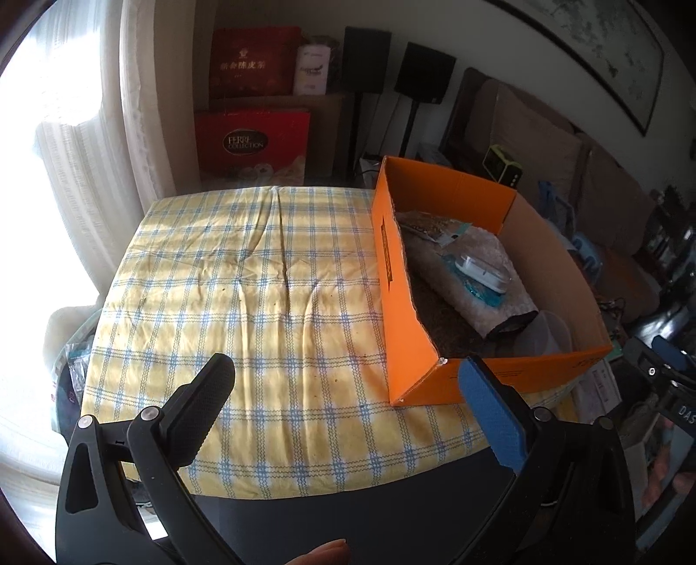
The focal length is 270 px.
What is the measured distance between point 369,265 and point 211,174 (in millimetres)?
564

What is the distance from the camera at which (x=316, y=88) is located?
621 mm

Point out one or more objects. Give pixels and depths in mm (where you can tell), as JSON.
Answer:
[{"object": "orange cardboard box", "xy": [406, 305], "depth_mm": 185}, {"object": "curtain", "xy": [92, 143]}, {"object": "yellow checked cloth", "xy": [243, 278], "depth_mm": 281}]

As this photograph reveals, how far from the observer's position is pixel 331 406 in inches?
8.07

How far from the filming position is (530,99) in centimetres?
74.7

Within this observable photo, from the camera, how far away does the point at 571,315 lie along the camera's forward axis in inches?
9.79

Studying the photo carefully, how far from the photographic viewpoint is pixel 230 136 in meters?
0.556

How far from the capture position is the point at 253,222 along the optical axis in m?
0.343

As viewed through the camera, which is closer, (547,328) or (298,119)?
(547,328)

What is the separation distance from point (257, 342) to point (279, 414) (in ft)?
0.233

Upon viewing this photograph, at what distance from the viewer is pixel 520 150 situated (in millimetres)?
775

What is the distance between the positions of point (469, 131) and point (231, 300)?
3.669 ft

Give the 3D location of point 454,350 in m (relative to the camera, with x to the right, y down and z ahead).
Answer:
(0.103, 0.067, 0.235)

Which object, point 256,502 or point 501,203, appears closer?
point 256,502

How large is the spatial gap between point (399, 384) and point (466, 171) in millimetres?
867

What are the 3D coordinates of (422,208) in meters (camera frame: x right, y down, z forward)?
(0.120, -0.112, 0.399)

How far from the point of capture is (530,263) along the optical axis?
334mm

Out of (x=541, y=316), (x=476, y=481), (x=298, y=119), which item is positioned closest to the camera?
(x=476, y=481)
